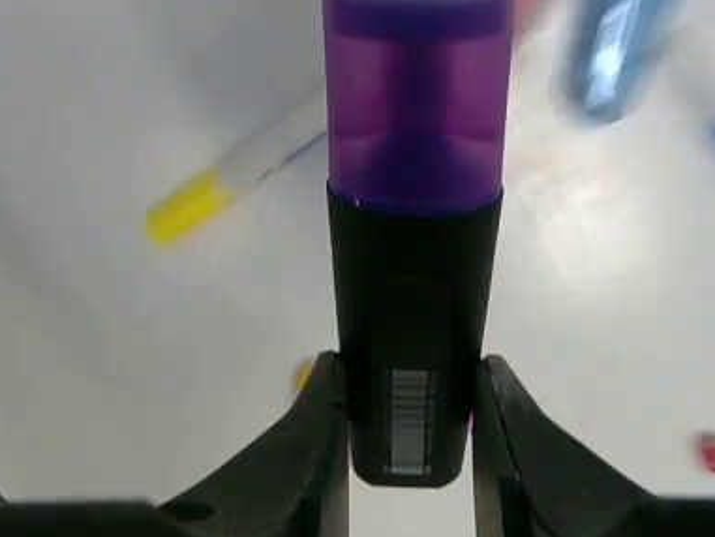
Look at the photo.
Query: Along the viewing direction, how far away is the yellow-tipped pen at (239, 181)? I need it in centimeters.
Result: 24.2
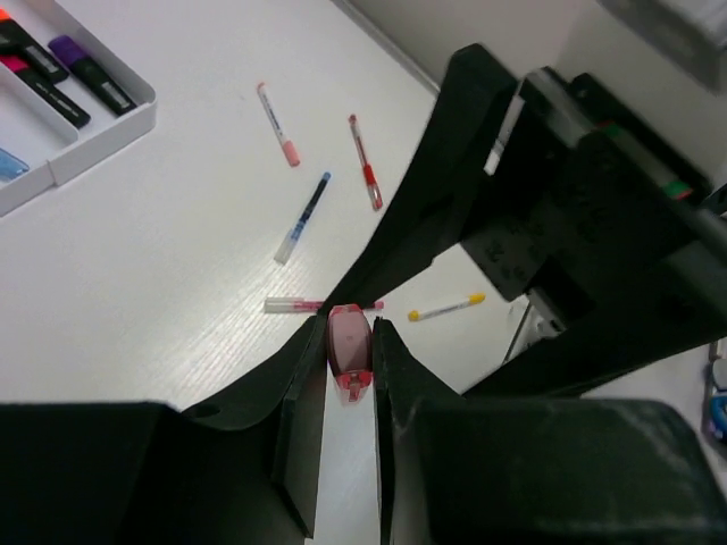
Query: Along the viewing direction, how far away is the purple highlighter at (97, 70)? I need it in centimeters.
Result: 47.6
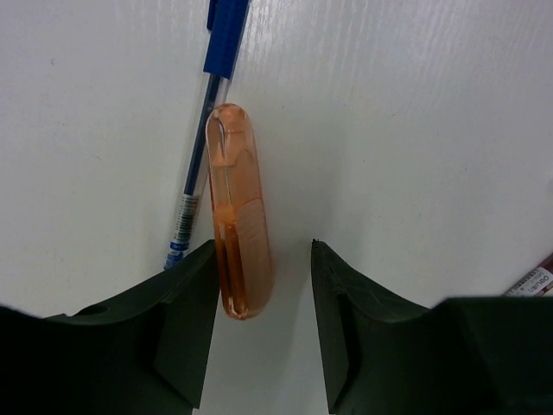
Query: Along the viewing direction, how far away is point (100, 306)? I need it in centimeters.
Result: 7.9
